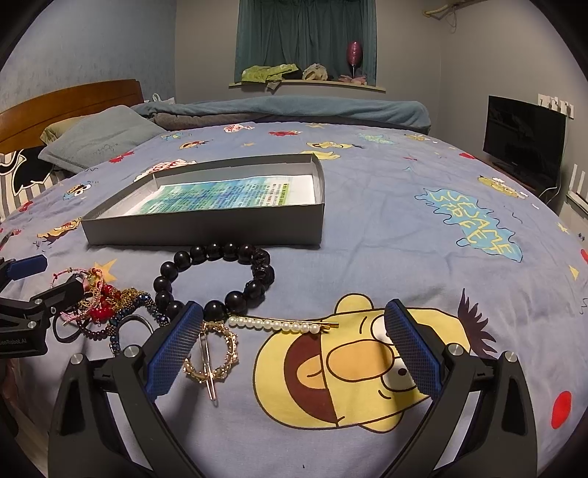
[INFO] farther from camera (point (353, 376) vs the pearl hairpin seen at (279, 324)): The pearl hairpin seen at (279, 324).
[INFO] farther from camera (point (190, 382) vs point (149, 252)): Point (149, 252).
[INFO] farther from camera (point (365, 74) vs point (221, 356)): Point (365, 74).
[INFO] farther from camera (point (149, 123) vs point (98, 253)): Point (149, 123).
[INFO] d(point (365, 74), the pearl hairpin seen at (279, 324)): 267.4cm.
